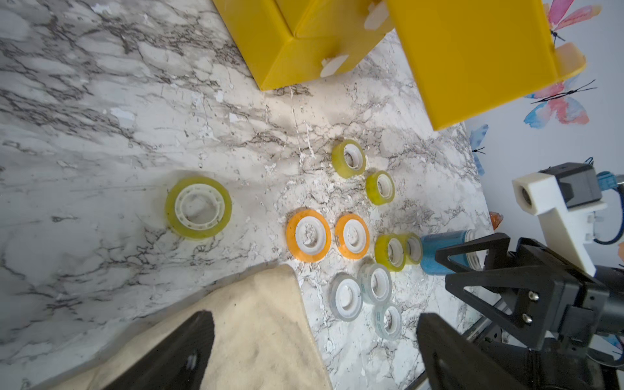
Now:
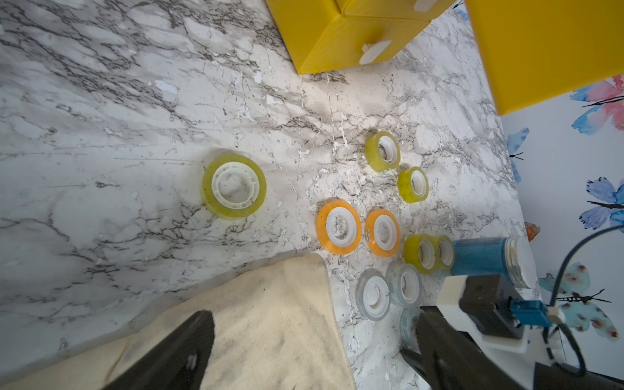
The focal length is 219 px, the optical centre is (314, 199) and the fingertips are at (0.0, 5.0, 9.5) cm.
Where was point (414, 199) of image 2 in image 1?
[382, 201]
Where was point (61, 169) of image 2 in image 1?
[12, 207]
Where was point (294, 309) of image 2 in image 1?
[266, 320]
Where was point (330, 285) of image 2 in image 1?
[301, 293]
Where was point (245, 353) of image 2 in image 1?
[219, 369]
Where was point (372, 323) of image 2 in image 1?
[346, 323]
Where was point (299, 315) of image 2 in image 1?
[272, 325]
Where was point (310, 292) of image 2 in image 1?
[282, 302]
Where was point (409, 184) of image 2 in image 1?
[376, 188]
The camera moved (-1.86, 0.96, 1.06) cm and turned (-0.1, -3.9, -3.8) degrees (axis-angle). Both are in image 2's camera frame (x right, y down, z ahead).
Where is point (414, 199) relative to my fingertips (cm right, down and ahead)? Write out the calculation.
Same point in image 1: (382, 201)
Lens distortion: small
Without the rotation = (382, 201) rotated by (0.1, 3.9, 3.8) degrees = (398, 206)
Disparity in x = 398 - 414 = -16 px
Pixels from centre = 398 - 314 = 84 px
Depth = (focal length × move right - pixels from centre × move ahead) / disparity = (219 × (-1.86) - 84 × 1.06) / (-16) = (-407.34 - 89.04) / (-16) = -496.38 / (-16) = 31.0 cm
Right of the camera = (x - centre x) × depth / focal length = (414 - 314) × 31.0 / 219 = 14.2 cm
Down from the camera = (y - centre y) × depth / focal length = (199 - 199) × 31.0 / 219 = 0.0 cm
Offset = (right, down, depth) - fingertips = (14.2, 0.0, 31.0) - (0.0, 5.0, 9.5) = (14.2, -5.0, 21.5) cm
Between the fingers? no
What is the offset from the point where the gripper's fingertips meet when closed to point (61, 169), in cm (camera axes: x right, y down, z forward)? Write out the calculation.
Same point in image 1: (12, 207)
Lens distortion: small, but non-square pixels can throw off triangulation
Estimated depth ≈ 13.5 cm
Right of the camera ≈ -15.7 cm
Down from the camera ≈ -1.7 cm
Offset = (right, down, depth) - fingertips = (-15.7, -1.7, 13.5) - (0.0, 5.0, 9.5) = (-15.7, -6.7, 4.0) cm
Between the fingers? no
